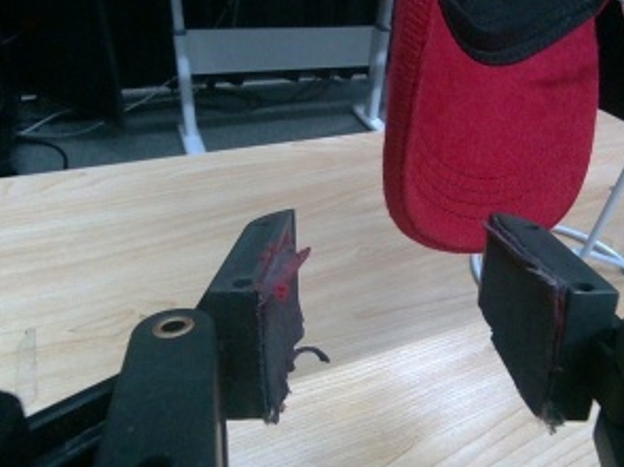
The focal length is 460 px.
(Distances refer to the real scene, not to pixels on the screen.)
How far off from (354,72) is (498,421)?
2221 millimetres

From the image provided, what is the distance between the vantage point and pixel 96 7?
1.321 m

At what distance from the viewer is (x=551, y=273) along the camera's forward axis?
75mm

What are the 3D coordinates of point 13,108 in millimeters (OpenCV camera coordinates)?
(-1053, -443, 1712)

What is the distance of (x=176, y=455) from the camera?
50mm

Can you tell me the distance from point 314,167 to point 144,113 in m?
1.666

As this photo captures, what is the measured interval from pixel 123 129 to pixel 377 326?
173.0cm

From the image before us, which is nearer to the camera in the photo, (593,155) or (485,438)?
(485,438)

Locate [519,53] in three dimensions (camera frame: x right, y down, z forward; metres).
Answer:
(0.082, -0.071, 0.176)

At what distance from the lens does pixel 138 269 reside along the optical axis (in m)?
0.334

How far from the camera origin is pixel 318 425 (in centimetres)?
24.6

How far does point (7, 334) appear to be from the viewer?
284mm

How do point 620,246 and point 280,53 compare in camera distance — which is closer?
point 620,246

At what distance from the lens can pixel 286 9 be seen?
72.70 inches

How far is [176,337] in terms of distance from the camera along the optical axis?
0.069m

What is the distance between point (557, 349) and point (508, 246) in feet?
0.074

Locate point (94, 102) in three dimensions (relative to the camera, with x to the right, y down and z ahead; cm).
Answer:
(-71.1, -43.1, 156.5)

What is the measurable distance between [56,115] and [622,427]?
6.952 ft

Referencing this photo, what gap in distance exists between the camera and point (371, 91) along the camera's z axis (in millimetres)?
1908

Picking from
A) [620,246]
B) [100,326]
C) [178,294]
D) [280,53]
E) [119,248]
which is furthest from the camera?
[280,53]

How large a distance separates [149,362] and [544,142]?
0.177 metres

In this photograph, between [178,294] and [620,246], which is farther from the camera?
[620,246]

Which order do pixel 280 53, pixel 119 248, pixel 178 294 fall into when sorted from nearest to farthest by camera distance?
1. pixel 178 294
2. pixel 119 248
3. pixel 280 53
